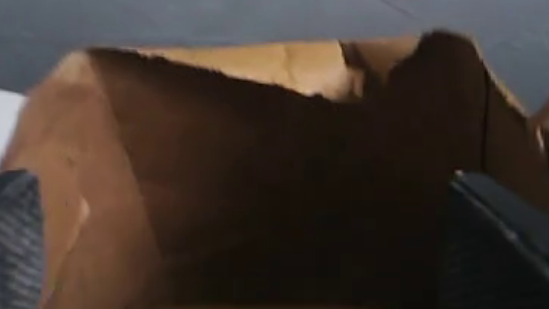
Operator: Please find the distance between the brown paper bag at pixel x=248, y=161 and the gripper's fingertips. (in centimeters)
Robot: 18.5 centimeters.
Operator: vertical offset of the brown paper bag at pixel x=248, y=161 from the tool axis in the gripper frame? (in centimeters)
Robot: Down 7.3 centimeters.
